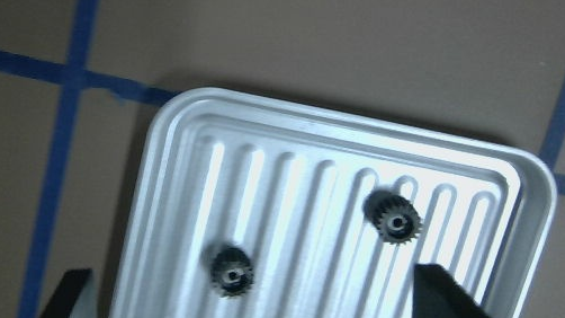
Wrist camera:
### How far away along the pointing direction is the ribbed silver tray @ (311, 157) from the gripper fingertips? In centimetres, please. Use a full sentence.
For the fingertips to be even with the ribbed silver tray @ (311, 157), the arm must advance 9.5 centimetres.

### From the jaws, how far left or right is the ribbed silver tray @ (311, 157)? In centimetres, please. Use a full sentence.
Compared with the fingertips, the ribbed silver tray @ (311, 157) sits off to the side by 3.6 centimetres to the right.

